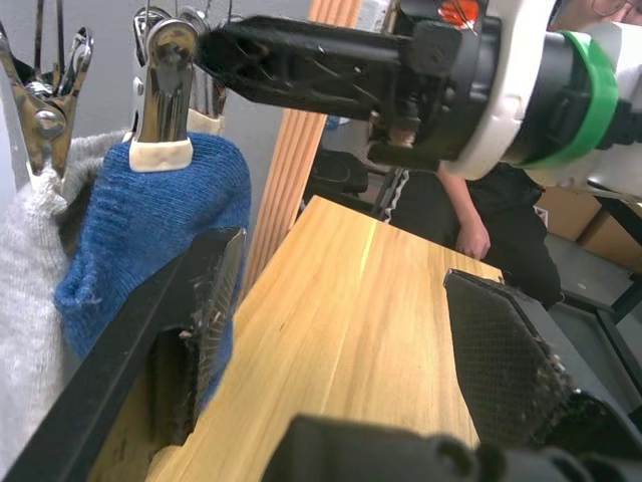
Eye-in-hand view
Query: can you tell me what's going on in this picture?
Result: a robot gripper is open next to some clipped-up knit fabric, with another robot arm, a wooden surface and a seated person behind it.
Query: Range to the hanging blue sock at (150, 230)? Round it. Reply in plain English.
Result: Approximately 9 cm.
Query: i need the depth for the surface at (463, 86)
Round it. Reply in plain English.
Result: Estimated at 11 cm.
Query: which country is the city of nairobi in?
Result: kenya
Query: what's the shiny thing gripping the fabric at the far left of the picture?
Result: it's a metal clip.
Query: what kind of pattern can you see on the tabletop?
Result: it has a light wood grain running along it.
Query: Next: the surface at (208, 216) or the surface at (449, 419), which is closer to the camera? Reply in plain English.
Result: The surface at (208, 216) is the nearer one.
